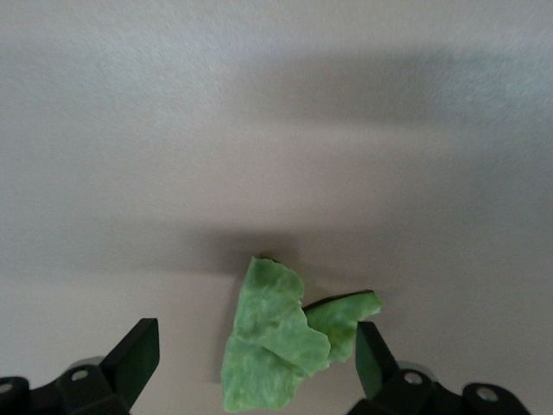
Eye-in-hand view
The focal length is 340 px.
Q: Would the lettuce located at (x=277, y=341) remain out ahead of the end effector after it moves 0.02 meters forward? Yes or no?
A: yes
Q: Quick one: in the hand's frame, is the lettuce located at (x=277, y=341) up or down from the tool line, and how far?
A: 0.022 meters down
